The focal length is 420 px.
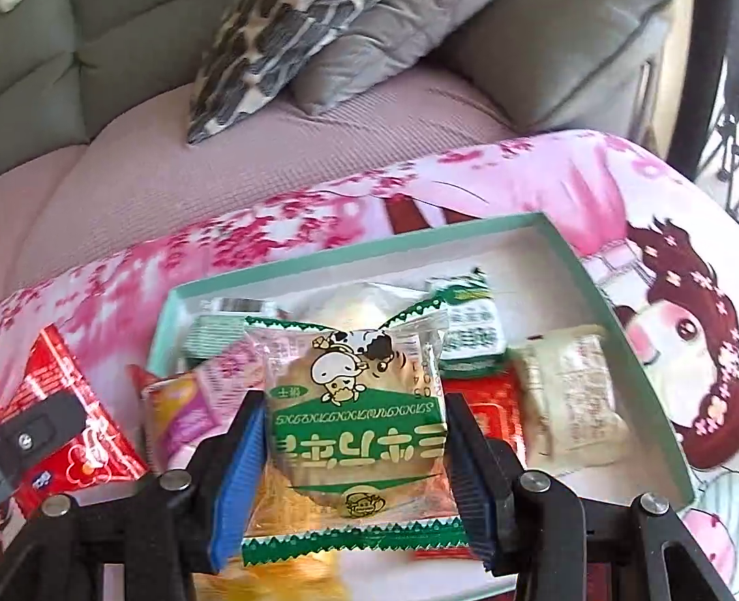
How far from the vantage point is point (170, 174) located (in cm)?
46.0

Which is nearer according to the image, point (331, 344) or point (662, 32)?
point (331, 344)

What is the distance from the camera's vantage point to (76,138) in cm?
77.6

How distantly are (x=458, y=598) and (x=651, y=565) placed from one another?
0.14 metres

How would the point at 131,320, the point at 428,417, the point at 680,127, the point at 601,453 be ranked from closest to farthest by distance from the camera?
1. the point at 428,417
2. the point at 601,453
3. the point at 131,320
4. the point at 680,127

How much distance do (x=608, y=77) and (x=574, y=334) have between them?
377 mm

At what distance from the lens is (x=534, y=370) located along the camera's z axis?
0.22 meters

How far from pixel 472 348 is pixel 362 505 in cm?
14.5

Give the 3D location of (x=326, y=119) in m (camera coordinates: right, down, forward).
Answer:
(-0.051, -0.218, 0.472)

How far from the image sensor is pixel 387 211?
35.6cm

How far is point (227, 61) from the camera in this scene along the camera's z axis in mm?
446

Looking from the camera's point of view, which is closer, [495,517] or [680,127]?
[495,517]

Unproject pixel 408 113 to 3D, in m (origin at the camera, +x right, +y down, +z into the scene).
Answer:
(0.048, -0.225, 0.471)

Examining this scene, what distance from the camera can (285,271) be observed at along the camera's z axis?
302 millimetres

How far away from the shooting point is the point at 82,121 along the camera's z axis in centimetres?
76.9

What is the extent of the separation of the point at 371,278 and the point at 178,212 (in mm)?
262

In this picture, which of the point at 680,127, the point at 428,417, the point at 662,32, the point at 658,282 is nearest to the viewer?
the point at 428,417

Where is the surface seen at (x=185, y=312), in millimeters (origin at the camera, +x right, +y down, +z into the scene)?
(-143, 10, 305)

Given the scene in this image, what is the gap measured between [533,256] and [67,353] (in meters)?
0.30

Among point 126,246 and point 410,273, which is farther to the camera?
point 126,246

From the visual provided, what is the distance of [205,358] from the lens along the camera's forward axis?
249mm

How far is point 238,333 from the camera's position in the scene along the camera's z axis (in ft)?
0.85

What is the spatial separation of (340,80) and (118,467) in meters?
0.48
